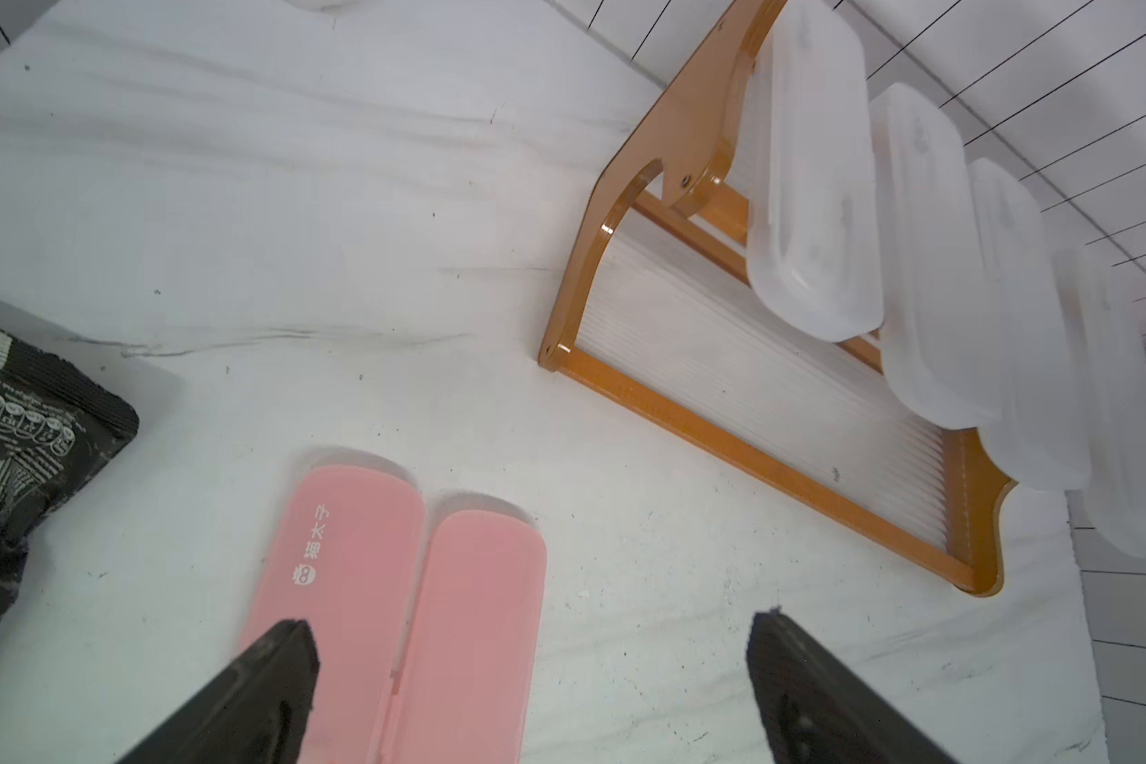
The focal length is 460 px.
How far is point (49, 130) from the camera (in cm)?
26.2
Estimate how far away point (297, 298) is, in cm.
29.1
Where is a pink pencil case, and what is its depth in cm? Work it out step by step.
Location: (424, 721)
Endpoints: (250, 613), (534, 654)
Span in the image = sqrt((534 - 250)^2 + (654 - 613)^2) = 287 px
Actual span: about 16.3 cm
Distance from the camera = focal length * actual span / span in the image = 460 * 16.3 / 287 = 26.1 cm
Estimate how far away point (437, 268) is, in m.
0.334
